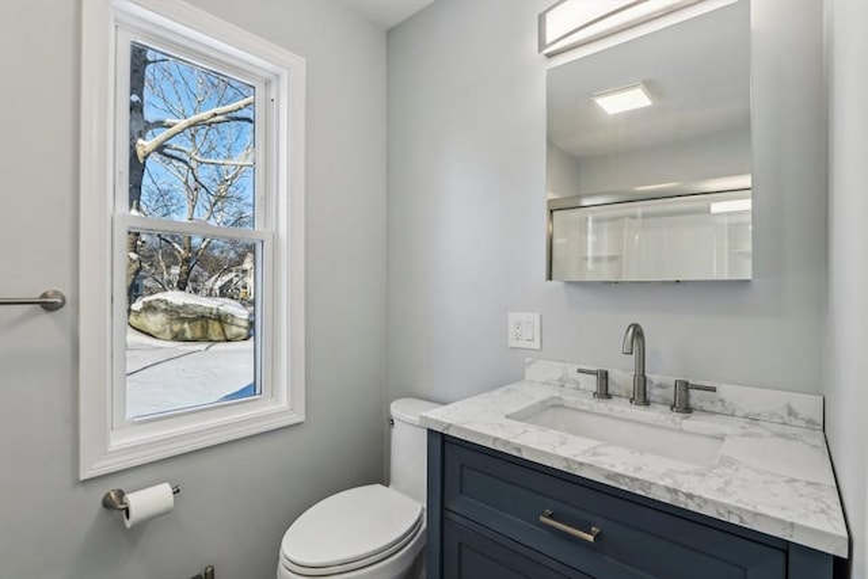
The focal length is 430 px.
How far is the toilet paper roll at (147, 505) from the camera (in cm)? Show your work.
Endpoints: (124, 512), (178, 489)
True size ≈ 17.0 cm
Size in the image = √((178 − 124)² + (512 − 489)²) = 59 px
Distance = focal length × true size / size in the image = 430 × 17.0 / 59 = 123.9 cm
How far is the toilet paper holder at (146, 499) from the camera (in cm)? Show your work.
Endpoints: (102, 502), (179, 492)
True size ≈ 22.3 cm
Size in the image = √((179 − 102)² + (502 − 492)²) = 78 px
Distance = focal length × true size / size in the image = 430 × 22.3 / 78 = 122.9 cm
